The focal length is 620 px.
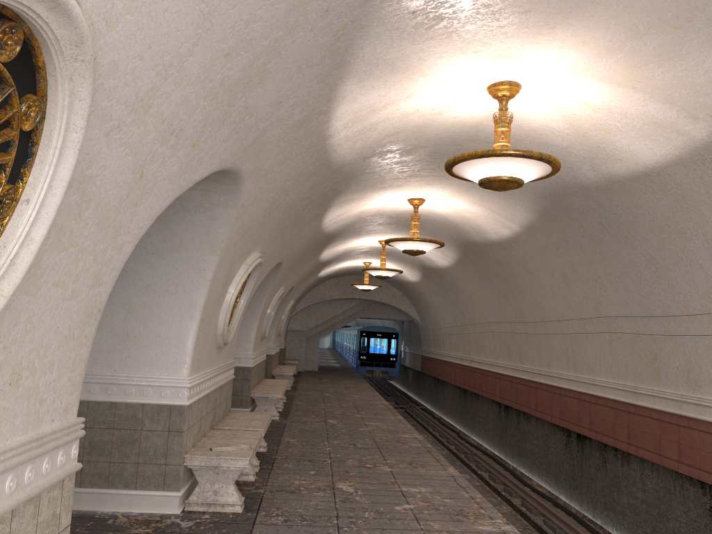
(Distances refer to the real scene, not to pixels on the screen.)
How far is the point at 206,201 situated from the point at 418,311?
1946 cm

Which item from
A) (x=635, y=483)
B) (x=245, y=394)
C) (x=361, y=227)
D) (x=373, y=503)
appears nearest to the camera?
(x=373, y=503)

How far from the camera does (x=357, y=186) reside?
8583mm

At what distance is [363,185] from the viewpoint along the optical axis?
28.5 ft

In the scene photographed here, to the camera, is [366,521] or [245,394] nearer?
[366,521]

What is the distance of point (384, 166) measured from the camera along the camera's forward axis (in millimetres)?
7910

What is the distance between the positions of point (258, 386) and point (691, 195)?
9266 mm

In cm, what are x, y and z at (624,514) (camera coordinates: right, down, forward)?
(380, 352, 875)

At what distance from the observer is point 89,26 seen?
180cm

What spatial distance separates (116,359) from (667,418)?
648 cm

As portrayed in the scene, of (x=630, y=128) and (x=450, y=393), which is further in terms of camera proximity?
(x=450, y=393)

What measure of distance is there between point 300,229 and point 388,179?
1547 millimetres

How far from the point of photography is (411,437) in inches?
418

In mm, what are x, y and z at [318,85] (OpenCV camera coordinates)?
(-257, -1257, 4264)

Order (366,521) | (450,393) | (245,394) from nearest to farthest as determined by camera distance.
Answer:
(366,521) → (245,394) → (450,393)

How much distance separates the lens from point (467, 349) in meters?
17.7

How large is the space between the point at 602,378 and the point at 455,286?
7.22 meters

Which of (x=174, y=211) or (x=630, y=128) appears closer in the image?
(x=174, y=211)

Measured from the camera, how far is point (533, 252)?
33.9 feet

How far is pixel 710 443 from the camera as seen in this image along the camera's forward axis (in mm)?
6825

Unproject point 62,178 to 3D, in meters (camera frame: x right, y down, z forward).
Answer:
(-0.98, -0.30, 2.06)

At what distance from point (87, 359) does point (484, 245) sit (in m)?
9.70

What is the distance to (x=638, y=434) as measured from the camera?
832 cm
